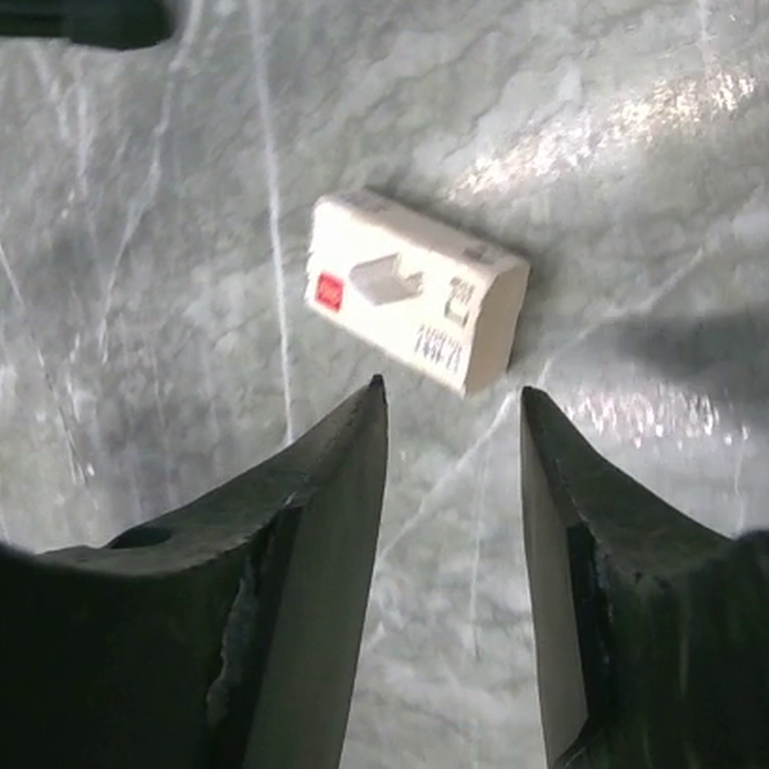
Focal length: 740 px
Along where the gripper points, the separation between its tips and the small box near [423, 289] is 3.1 cm.
